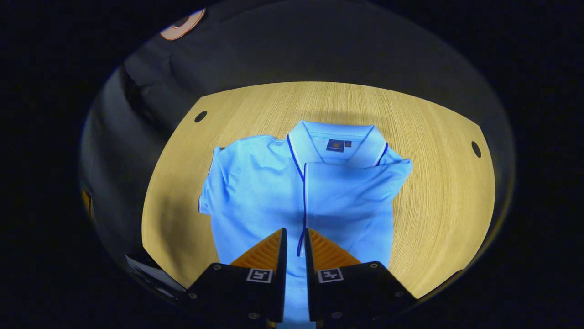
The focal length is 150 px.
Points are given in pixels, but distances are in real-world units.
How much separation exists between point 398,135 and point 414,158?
0.061 m

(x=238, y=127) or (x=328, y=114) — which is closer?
(x=328, y=114)

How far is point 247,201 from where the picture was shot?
0.739 ft

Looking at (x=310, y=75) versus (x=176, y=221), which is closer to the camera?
(x=176, y=221)

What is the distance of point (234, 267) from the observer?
0.066 metres

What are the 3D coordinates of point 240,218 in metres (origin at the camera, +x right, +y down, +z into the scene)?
(-0.085, 0.093, 0.214)

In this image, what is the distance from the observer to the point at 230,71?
0.324m

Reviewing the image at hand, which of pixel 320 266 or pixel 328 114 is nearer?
pixel 320 266

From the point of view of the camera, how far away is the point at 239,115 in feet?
1.112

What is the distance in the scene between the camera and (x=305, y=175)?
0.220 m

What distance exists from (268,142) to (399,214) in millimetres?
256

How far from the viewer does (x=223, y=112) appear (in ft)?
1.209

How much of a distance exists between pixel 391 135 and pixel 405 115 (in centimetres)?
9.8

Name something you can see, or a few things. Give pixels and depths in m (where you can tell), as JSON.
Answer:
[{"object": "wooden table", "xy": [438, 183]}, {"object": "light blue polo shirt", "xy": [255, 191], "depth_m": 0.229}]

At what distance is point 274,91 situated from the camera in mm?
358

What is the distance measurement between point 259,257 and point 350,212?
137mm

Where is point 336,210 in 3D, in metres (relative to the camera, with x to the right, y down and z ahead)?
(0.060, 0.066, 0.184)

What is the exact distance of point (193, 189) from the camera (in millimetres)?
263
